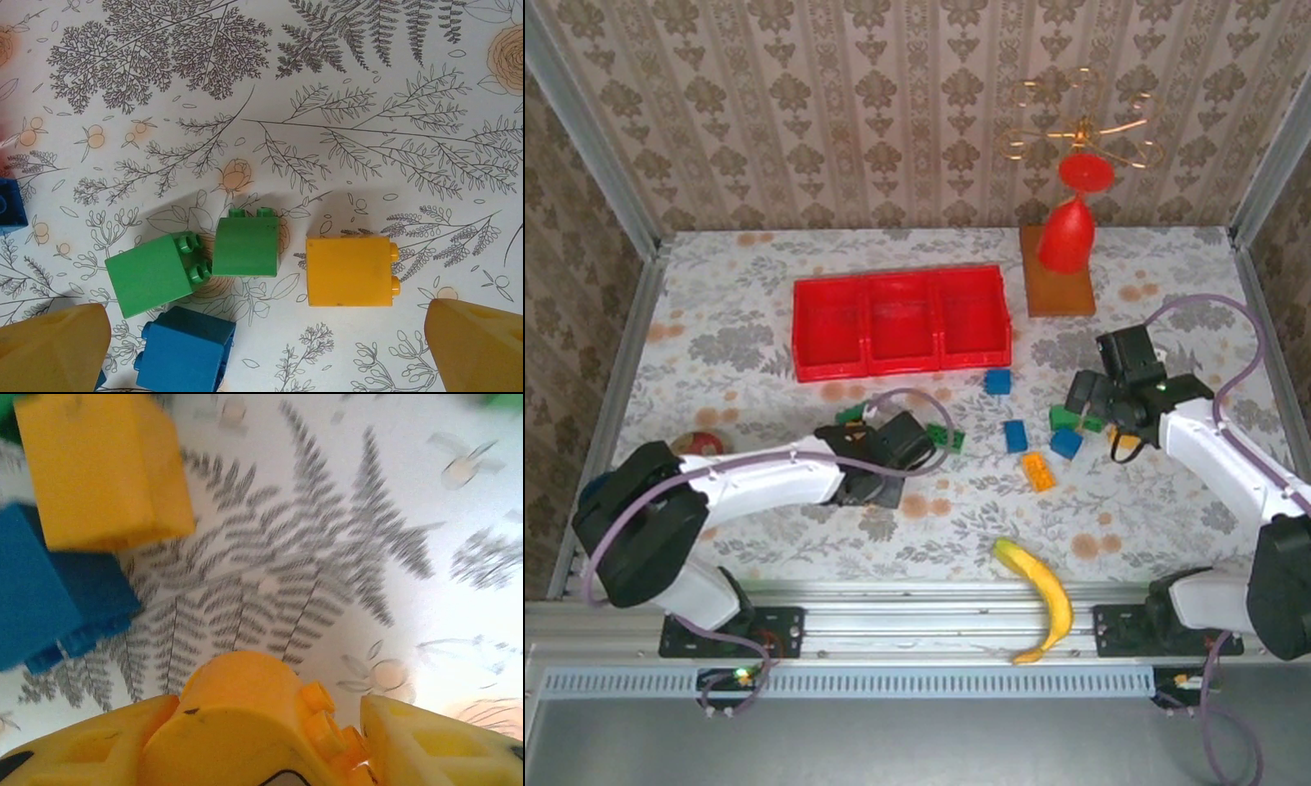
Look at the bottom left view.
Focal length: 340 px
Q1. What's the camera depth reading for the point at [35, 741]?
[a] 6.9 cm
[b] 9.9 cm
A1. a

Q2. farther from camera: the point at [275, 637] or the loose yellow brick seen at [101, 464]?
[a] the loose yellow brick seen at [101, 464]
[b] the point at [275, 637]
A2. b

Q3. Which one is farther, camera-wise: the held orange-yellow brick seen at [236, 693] or the point at [416, 579]?
[a] the point at [416, 579]
[b] the held orange-yellow brick seen at [236, 693]
A3. a

Q4. For the point at [228, 438] and the point at [137, 434], whose distance to the camera is larger?
[a] the point at [228, 438]
[b] the point at [137, 434]
A4. a

Q5. distance the point at [35, 741] and the loose yellow brick seen at [101, 464]
[a] 4.2 cm
[b] 6.5 cm
[c] 1.7 cm
[d] 2.7 cm
A5. b

Q6. Give the depth of the dark blue brick seen at [46, 589] relative to the camera.
[a] 4.7 cm
[b] 9.0 cm
A6. b

Q7. Quick check: how far is the held orange-yellow brick seen at [236, 693] from the point at [413, 563]?
[a] 6.9 cm
[b] 20.4 cm
[c] 11.9 cm
[d] 4.0 cm
A7. a

Q8. distance camera the point at [413, 563]
[a] 10.5 cm
[b] 22.1 cm
A8. a

